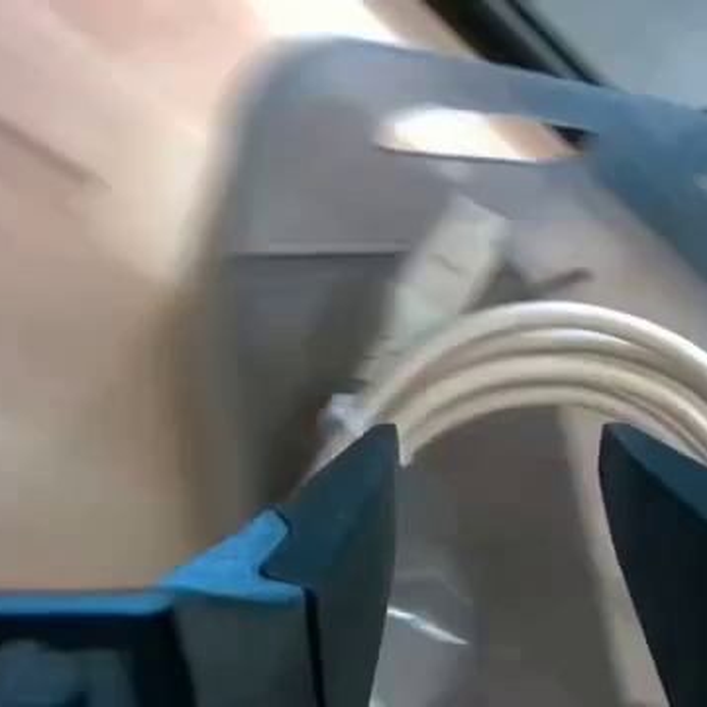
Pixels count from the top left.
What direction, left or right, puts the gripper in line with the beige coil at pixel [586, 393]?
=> Right
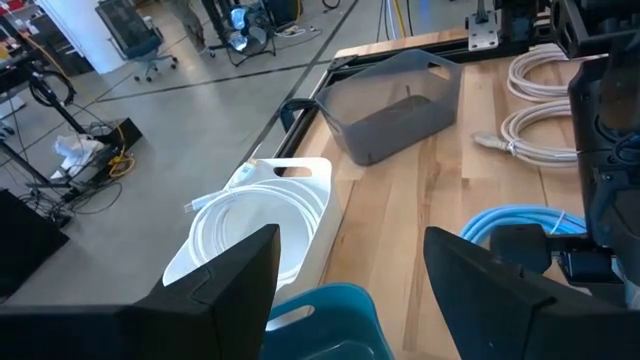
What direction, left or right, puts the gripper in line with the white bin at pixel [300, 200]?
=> Left
